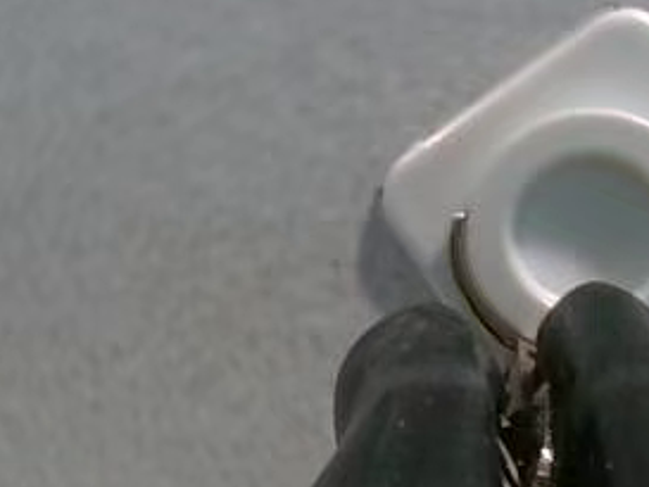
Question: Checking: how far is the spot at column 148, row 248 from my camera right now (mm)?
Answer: roughly 135 mm

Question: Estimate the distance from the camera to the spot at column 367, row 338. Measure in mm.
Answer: roughly 117 mm

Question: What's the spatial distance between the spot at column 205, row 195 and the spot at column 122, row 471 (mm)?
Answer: roughly 42 mm

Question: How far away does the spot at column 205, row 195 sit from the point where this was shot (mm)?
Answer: roughly 132 mm

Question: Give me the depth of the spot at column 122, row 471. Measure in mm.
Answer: roughly 140 mm

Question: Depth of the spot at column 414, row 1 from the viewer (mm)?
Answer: roughly 119 mm

